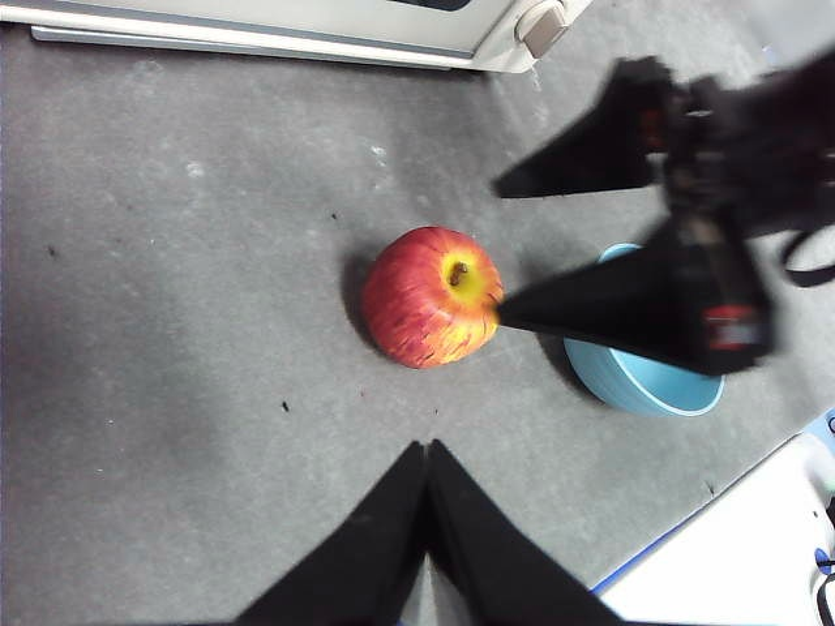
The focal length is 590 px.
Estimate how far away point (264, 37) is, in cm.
34.2
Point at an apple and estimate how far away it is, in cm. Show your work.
Pixel: (433, 292)
Opposite edges: (372, 334), (489, 261)
Apparent span = √((489 - 372)² + (334 - 261)²) = 138 px
Actual span ≈ 7.4 cm
Distance from the camera = focal length · actual span / apparent span = 590 · 7.4 / 138 = 31.6 cm
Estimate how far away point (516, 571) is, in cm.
7.3
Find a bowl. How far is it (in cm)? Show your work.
Pixel: (633, 384)
Opposite edges: (573, 368), (716, 404)
Apparent span = √((716 - 573)² + (404 - 368)²) = 147 px
Actual span ≈ 9.2 cm
Distance from the camera = focal length · actual span / apparent span = 590 · 9.2 / 147 = 36.9 cm
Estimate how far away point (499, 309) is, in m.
0.273
